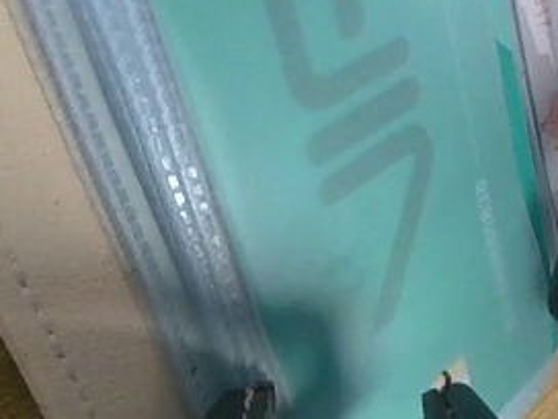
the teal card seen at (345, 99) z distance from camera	3.8 in
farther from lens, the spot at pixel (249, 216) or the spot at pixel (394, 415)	The spot at pixel (394, 415)
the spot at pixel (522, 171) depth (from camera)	4.8 in
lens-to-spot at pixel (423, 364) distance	4.5 in
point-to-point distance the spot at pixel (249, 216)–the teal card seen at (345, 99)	0.7 in
